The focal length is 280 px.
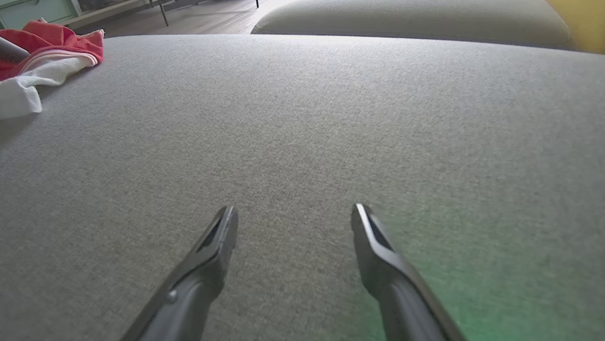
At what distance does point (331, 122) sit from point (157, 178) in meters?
0.079

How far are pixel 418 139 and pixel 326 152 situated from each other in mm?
38

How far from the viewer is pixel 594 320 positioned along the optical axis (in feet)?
0.273

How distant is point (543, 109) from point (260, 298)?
0.145 metres

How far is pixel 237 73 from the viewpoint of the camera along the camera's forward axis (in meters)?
0.188

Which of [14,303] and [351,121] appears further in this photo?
[351,121]

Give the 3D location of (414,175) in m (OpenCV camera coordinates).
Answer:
(0.040, 0.002, 0.105)

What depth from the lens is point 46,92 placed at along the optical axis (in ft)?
0.805

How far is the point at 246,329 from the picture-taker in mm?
80

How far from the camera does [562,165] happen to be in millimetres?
125

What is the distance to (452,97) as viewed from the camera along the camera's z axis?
0.143 m

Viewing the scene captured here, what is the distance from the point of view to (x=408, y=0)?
518 millimetres

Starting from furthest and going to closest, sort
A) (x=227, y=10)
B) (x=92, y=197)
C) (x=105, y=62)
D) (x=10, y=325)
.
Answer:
(x=227, y=10)
(x=105, y=62)
(x=92, y=197)
(x=10, y=325)

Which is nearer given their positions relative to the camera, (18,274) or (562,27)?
(18,274)

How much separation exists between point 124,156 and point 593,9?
0.646 meters

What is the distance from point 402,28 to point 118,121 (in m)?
0.462

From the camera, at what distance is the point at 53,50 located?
26.0cm

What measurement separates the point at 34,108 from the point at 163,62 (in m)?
0.105

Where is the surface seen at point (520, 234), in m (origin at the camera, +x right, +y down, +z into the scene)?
(0.078, 0.023, 0.104)

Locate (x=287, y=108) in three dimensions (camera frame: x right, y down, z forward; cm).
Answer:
(-0.8, -3.1, 14.6)

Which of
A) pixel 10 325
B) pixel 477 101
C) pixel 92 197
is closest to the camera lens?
pixel 10 325

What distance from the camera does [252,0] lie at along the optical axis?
2406 millimetres

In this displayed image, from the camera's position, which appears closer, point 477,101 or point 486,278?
point 486,278
